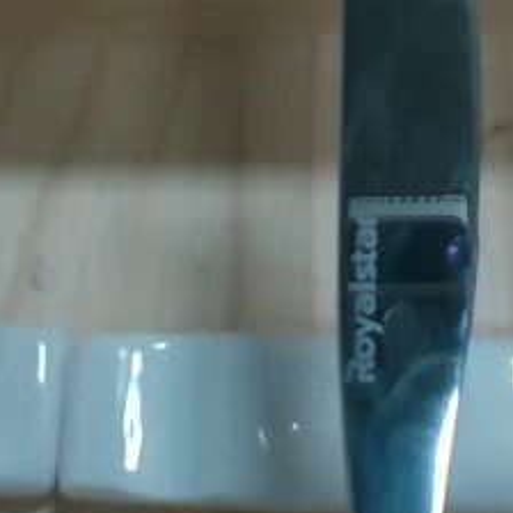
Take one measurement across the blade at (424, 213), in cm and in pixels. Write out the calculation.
Physical size ≈ 1.7 cm
Edge pixels: (339, 212), (474, 215)
Apparent size = sqrt((474 - 339)^2 + (215 - 212)^2) = 135 px
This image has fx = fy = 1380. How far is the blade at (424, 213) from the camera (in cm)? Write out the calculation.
Distance = focal length * physical size / apparent size = 1380 * 1.7 / 135 = 17.4 cm
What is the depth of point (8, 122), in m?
0.283
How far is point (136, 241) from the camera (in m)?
0.274
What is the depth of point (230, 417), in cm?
25.4
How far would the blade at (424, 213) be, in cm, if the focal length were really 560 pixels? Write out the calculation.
Distance = focal length * physical size / apparent size = 560 * 1.7 / 135 = 7.1 cm
